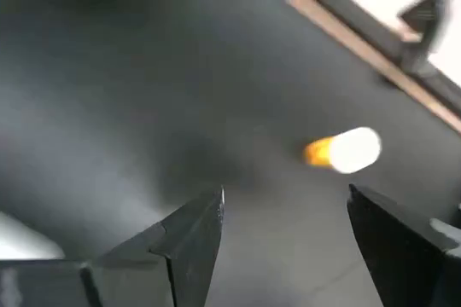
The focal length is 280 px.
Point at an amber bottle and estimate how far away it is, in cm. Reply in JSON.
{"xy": [344, 151], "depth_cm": 18.8}
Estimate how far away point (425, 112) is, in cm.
27.0
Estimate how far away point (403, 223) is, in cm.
7.2
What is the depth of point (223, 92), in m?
0.232
